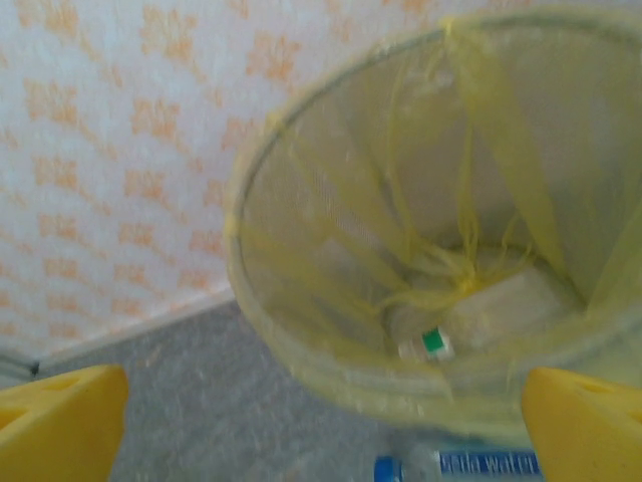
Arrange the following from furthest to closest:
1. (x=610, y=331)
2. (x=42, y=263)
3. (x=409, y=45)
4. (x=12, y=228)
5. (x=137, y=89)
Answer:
(x=42, y=263)
(x=12, y=228)
(x=137, y=89)
(x=409, y=45)
(x=610, y=331)

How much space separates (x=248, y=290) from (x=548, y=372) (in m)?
0.165

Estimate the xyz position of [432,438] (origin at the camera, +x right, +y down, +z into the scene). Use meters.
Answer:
(0.097, 0.181, 0.352)

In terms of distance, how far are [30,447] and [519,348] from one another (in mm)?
150

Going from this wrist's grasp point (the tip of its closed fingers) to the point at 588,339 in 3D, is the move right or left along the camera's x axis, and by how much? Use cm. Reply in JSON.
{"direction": "right", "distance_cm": 9.4}

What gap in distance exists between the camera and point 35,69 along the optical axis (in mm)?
360

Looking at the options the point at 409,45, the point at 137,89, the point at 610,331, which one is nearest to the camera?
the point at 610,331

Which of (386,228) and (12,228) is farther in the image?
(12,228)

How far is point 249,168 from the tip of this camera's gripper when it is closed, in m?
0.219

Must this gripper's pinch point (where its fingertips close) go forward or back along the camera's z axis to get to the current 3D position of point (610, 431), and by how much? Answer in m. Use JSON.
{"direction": "back", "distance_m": 0.027}

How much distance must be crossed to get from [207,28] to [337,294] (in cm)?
26.7

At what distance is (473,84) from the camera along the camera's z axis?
0.975ft

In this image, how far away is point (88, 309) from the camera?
65.5 cm

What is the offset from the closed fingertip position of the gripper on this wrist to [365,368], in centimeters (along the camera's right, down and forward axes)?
(1.7, 2.1, 7.6)

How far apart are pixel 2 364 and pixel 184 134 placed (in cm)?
62.6

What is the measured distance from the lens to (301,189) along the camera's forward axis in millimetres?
323

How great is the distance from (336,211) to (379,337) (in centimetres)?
15.5

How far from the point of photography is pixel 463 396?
0.155 m

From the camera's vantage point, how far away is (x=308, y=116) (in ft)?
1.029

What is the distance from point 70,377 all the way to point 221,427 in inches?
18.67

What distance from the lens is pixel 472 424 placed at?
0.576ft

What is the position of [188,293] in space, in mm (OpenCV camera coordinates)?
(-228, 93, 652)

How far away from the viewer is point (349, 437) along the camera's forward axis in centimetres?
42.8

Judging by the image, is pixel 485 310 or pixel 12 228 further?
pixel 12 228

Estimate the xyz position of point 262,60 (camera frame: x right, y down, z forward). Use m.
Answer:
(-0.061, -0.172, 0.379)

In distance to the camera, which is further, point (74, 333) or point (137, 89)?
point (74, 333)

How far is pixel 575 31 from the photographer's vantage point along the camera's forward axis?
0.773 feet
